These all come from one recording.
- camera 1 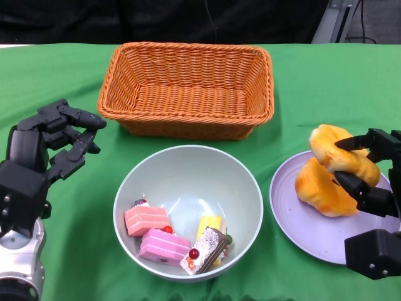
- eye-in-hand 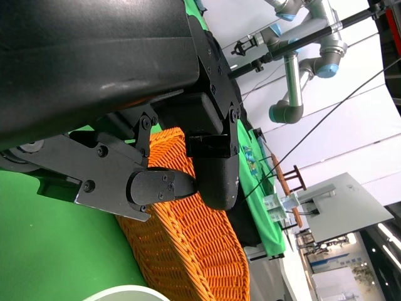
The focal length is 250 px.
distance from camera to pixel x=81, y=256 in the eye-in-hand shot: 0.8 feet
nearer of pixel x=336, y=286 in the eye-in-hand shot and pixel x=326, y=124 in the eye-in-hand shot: pixel x=326, y=124 in the eye-in-hand shot
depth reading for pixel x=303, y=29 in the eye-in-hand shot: 4.8 feet
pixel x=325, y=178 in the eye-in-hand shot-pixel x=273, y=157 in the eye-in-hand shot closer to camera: pixel x=273, y=157 in the eye-in-hand shot
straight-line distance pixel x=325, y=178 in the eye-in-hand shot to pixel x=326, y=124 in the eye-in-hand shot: 1.4 feet
